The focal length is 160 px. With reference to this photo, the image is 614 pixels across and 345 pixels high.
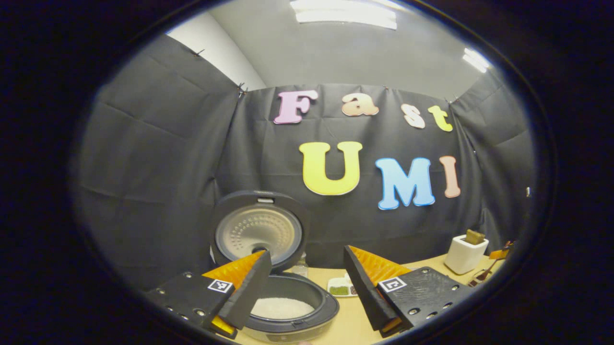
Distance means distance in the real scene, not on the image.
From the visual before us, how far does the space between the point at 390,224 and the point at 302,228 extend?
61.1 centimetres

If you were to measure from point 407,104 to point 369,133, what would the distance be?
505mm

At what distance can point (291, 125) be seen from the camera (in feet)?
3.213

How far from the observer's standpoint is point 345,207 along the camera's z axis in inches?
31.14

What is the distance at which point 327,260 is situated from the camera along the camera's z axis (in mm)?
723

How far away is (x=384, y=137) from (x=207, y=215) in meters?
1.201

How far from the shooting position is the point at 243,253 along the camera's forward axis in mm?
328

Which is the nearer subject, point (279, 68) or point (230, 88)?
point (230, 88)

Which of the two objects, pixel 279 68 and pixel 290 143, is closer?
pixel 290 143

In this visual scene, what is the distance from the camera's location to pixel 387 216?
2.463ft

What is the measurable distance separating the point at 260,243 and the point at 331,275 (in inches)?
20.01

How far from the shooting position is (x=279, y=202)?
0.336 meters

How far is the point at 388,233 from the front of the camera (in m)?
0.723

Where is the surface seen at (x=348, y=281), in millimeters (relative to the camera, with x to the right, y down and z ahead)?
(182, 546, 527)

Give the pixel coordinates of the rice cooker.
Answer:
[288, 306]

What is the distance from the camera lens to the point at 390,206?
2.495 feet

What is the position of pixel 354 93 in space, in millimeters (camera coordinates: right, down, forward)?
(368, -745, 1006)
